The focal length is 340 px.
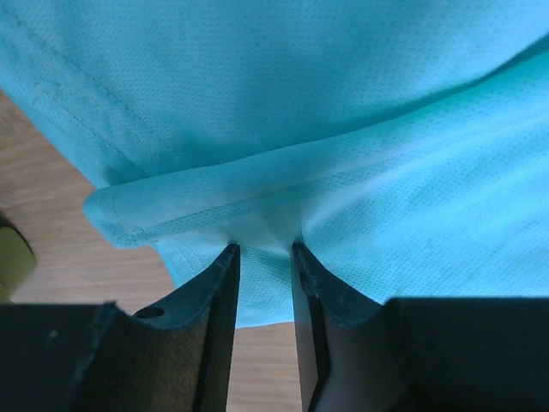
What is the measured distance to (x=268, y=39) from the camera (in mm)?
95

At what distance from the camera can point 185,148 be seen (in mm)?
126

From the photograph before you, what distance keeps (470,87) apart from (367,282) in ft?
0.296

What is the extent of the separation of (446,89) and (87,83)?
0.114m

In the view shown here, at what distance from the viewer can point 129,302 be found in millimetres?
219

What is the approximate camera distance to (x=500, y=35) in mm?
86

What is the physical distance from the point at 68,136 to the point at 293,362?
0.200 metres

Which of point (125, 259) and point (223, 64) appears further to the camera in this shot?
point (125, 259)

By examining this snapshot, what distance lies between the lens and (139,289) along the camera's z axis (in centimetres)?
20.5

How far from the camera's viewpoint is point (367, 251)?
0.465 feet

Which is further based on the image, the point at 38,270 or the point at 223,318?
the point at 38,270

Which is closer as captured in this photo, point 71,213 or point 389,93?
point 389,93

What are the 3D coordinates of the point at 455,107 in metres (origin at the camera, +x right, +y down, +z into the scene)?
(0.053, -0.029, 0.098)

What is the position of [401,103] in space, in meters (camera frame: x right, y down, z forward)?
(0.038, -0.032, 0.101)

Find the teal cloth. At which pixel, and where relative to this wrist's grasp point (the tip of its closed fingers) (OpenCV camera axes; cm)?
(343,128), offset (2.6, -4.4, -3.9)

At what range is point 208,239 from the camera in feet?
0.484

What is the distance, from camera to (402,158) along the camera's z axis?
0.359 feet
